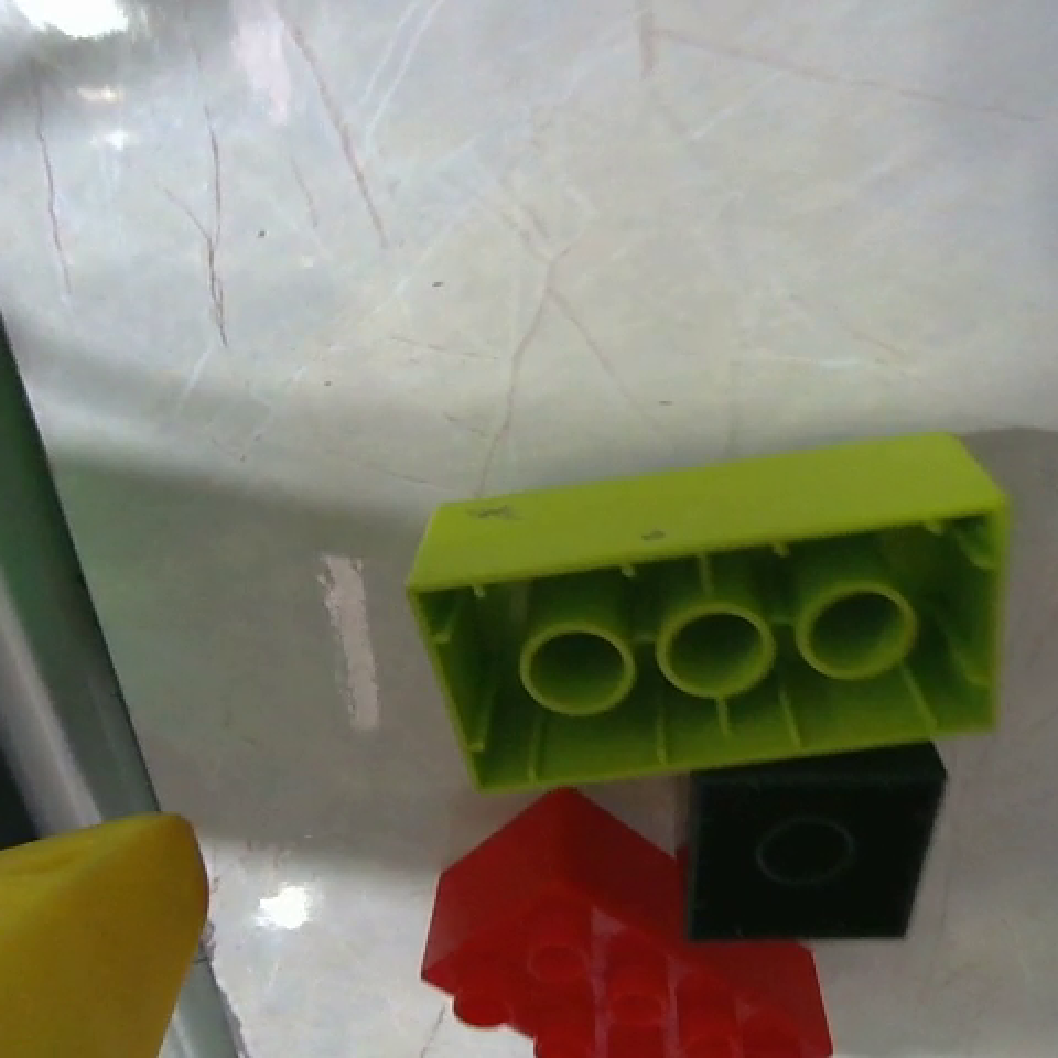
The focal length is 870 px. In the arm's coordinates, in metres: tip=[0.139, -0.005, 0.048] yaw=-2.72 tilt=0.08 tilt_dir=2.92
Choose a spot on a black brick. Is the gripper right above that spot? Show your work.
Black brick: pixel (816, 849)
Going straight down, the gripper lands at: (625, 764)
Error right in the image ~ 0.024 m
Error up in the image ~ -0.016 m
Image right, in the arm's axes = (cos(yaw), sin(yaw)) = (cos(-2.72), sin(-2.72)) = (-0.912, -0.409)
Image up, in the arm's axes = (-sin(yaw), cos(yaw)) = (0.409, -0.912)
Move = error right * image right + error up * image up = 0.024 * (-0.912, -0.409) + (-0.016) * (0.409, -0.912) = (-0.028, 0.005) m
Target = tip + move = (0.139, -0.005) + (-0.028, 0.005) = (0.111, 0.000) m
Distance to move = sqrt((-0.028)**2 + 0.005**2) = 0.028 m
Lined up (within 0.02 m)? 0.028 >= 0.02, so no
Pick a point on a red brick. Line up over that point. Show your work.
Red brick: pixel (618, 970)
Going straight down, the gripper lands at: (625, 764)
Error right in the image ~ -0.001 m
Error up in the image ~ -0.044 m
Image right, in the arm's axes = (cos(yaw), sin(yaw)) = (cos(-2.72), sin(-2.72)) = (-0.912, -0.409)
Image up, in the arm's axes = (-sin(yaw), cos(yaw)) = (0.409, -0.912)
Move = error right * image right + error up * image up = -0.001 * (-0.912, -0.409) + (-0.044) * (0.409, -0.912) = (-0.017, 0.041) m
Target = tip + move = (0.139, -0.005) + (-0.017, 0.041) = (0.122, 0.036) m
Distance to move = sqrt((-0.017)**2 + 0.041**2) = 0.044 m
Already lined up (within 0.02 m)? 0.044 >= 0.02, so no
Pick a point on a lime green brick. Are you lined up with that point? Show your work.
Lime green brick: pixel (710, 563)
Going straight down, the gripper lands at: (625, 764)
Error right in the image ~ 0.010 m
Error up in the image ~ 0.025 m
Image right, in the arm's axes = (cos(yaw), sin(yaw)) = (cos(-2.72), sin(-2.72)) = (-0.912, -0.409)
Image up, in the arm's axes = (-sin(yaw), cos(yaw)) = (0.409, -0.912)
Move = error right * image right + error up * image up = 0.010 * (-0.912, -0.409) + 0.025 * (0.409, -0.912) = (0.001, -0.027) m
Target = tip + move = (0.139, -0.005) + (0.001, -0.027) = (0.140, -0.032) m
Distance to move = sqrt(0.001**2 + (-0.027)**2) = 0.027 m
Lined up (within 0.02 m)? 0.027 >= 0.02, so no
